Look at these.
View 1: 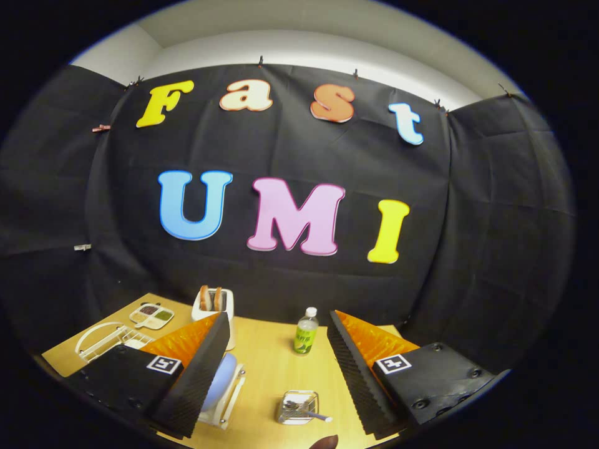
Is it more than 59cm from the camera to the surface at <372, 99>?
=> yes
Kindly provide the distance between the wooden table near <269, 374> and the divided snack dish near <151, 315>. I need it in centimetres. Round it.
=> 49cm
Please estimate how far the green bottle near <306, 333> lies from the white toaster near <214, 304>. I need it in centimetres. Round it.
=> 29cm
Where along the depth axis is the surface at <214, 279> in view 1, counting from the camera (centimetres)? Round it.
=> 74cm
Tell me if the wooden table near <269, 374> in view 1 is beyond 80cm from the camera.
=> no
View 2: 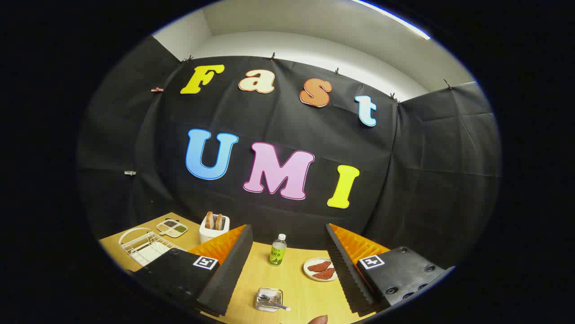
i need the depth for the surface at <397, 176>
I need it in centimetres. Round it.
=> 86cm
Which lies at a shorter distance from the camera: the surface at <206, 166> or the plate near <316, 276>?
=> the plate near <316, 276>
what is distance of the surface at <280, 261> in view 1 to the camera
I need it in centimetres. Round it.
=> 77cm
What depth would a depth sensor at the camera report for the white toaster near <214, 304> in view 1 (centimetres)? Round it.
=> 54cm
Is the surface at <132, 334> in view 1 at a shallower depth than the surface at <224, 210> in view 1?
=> yes
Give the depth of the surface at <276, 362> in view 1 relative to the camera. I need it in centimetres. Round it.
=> 47cm
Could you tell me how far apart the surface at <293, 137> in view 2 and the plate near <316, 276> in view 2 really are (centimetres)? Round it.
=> 81cm
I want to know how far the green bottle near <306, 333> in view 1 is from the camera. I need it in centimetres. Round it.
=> 49cm
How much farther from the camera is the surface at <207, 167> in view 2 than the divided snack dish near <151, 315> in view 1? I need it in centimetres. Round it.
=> 20cm
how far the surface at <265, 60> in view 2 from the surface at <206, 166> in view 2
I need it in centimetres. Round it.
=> 93cm
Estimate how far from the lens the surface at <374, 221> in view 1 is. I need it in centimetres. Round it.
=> 80cm
